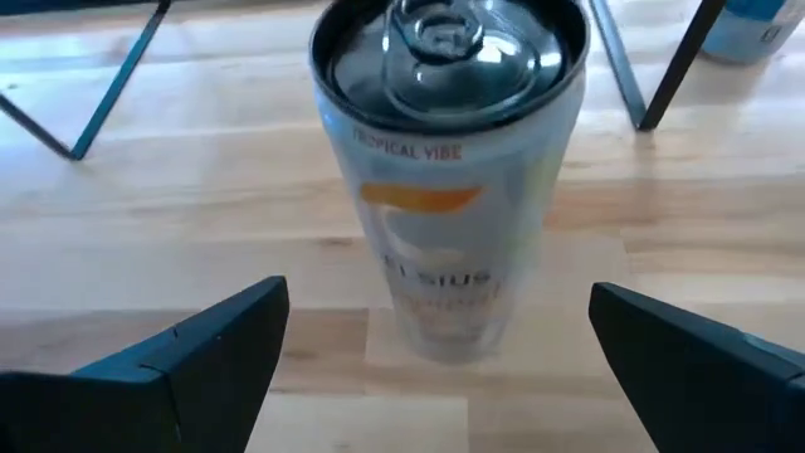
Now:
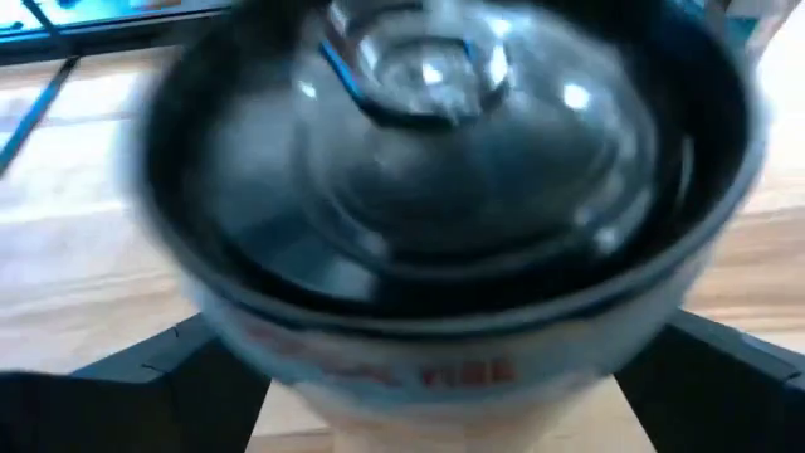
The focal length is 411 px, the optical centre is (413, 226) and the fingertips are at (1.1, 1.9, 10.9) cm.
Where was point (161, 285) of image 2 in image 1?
[237, 196]
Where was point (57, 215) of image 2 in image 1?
[161, 135]
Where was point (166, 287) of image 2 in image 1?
[242, 198]
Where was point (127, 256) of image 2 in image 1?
[212, 173]
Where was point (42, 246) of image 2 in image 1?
[149, 158]
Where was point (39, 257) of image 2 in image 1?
[148, 166]
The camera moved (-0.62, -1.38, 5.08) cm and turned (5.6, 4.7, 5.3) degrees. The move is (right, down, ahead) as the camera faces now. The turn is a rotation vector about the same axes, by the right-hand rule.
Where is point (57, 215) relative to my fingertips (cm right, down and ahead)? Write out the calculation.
Match in image 1: (161, 135)
Lens distortion: small
With the camera's turn undone = (161, 135) rotated by (-5.6, -4.7, -5.3) degrees = (110, 198)
Disparity in x = 110 - 57 = 53 px
Pixels from centre = 110 - 413 = -303 px
Depth = (focal length * move right - pixels from centre * move ahead) / disparity = (411 * (-0.62) - (-303) * 5.08) / 53 = (-254.82 - (-1539.24)) / 53 = 1284.42 / 53 = 24.2 cm
Right of the camera ~ -21.3 cm
Down from the camera ~ -0.7 cm
From the fingertips = (right, down, depth) - fingertips = (-21.3, -0.7, 24.2) - (1.1, 1.9, 10.9) = (-22.4, -2.6, 13.3) cm
Would closing now pinch that exact spot? no
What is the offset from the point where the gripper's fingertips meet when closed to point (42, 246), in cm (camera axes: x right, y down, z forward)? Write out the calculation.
Match in image 1: (149, 158)
Lens distortion: small
With the camera's turn undone = (149, 158) rotated by (-5.6, -4.7, -5.3) degrees = (98, 223)
Disparity in x = 98 - 42 = 56 px
Pixels from centre = 98 - 413 = -315 px
Depth = (focal length * move right - pixels from centre * move ahead) / disparity = (411 * (-0.62) - (-315) * 5.08) / 56 = (-254.82 - (-1600.2)) / 56 = 1345.38 / 56 = 24.0 cm
Right of the camera ~ -22.0 cm
Down from the camera ~ 1.1 cm
From the fingertips = (right, down, depth) - fingertips = (-22.0, 1.1, 24.0) - (1.1, 1.9, 10.9) = (-23.1, -0.8, 13.1) cm
Would closing now pinch that exact spot? no
